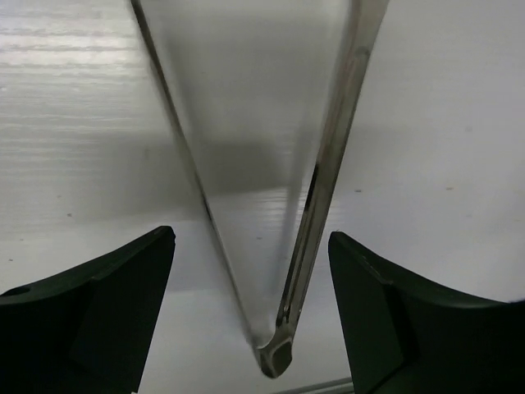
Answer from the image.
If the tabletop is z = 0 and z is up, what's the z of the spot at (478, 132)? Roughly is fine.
0 millimeters
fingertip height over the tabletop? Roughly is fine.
28 millimeters
